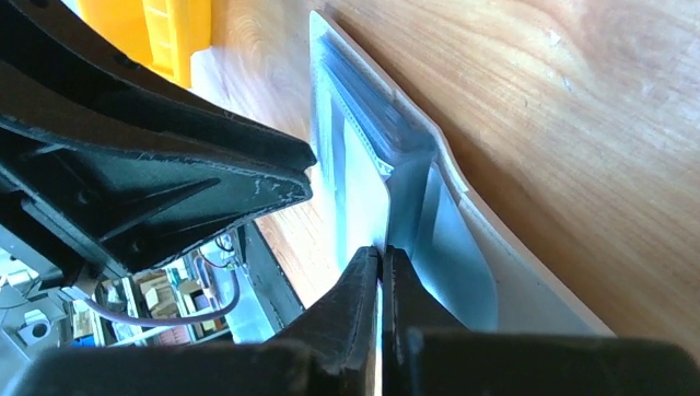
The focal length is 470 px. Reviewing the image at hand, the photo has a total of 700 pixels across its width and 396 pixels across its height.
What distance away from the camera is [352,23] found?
0.160m

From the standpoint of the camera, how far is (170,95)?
0.183 m

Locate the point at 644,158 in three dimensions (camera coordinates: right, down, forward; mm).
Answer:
(52, -7, 80)

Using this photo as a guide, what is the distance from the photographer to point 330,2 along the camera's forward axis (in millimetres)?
170

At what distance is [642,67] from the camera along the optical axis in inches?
2.98

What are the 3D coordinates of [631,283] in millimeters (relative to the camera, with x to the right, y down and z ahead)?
(56, 17, 90)

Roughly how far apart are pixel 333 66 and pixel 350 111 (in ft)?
0.085

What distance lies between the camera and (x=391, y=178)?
0.417ft

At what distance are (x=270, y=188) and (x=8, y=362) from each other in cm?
99.1

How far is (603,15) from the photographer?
79 mm

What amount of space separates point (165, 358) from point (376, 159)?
0.101 m

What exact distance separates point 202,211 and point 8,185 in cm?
6.3

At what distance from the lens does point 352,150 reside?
0.491 ft

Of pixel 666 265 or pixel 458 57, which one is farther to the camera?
pixel 458 57

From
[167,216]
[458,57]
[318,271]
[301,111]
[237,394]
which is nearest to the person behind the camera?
[237,394]

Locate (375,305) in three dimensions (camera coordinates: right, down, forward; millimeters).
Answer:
(6, 23, 99)

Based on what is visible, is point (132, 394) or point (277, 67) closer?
point (132, 394)

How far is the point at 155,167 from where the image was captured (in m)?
0.173

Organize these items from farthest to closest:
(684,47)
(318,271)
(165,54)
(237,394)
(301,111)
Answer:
(165,54) > (318,271) > (301,111) > (684,47) > (237,394)

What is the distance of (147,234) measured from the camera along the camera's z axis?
0.196 m

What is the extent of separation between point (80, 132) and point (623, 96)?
0.151 meters

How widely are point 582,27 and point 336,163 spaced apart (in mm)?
102

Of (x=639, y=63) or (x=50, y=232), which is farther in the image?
(x=50, y=232)
